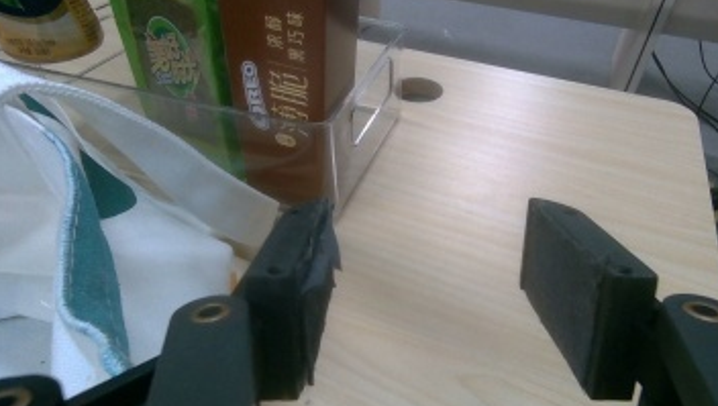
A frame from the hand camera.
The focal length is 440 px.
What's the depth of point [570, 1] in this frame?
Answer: 137.0 cm
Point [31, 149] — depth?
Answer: 12.7 cm
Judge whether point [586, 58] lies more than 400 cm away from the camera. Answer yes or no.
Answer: No
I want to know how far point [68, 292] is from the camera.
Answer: 9.7 cm
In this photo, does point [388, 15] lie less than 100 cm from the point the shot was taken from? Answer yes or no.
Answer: No
